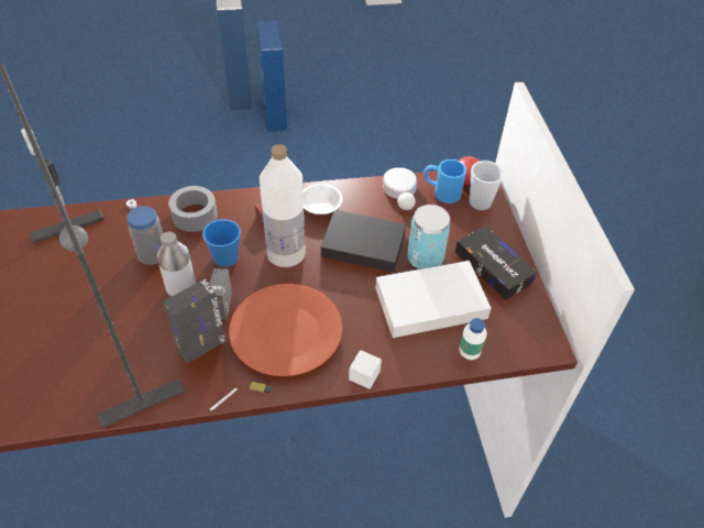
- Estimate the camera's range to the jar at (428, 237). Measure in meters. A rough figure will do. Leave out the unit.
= 1.5
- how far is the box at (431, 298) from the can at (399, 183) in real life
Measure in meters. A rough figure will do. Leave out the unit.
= 0.4
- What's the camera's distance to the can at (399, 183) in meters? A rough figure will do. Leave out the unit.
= 1.7
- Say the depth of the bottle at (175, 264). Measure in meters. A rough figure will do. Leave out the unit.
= 1.4
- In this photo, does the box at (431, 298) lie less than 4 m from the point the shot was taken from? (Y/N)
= Y
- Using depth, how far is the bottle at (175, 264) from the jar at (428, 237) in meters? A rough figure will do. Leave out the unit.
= 0.5
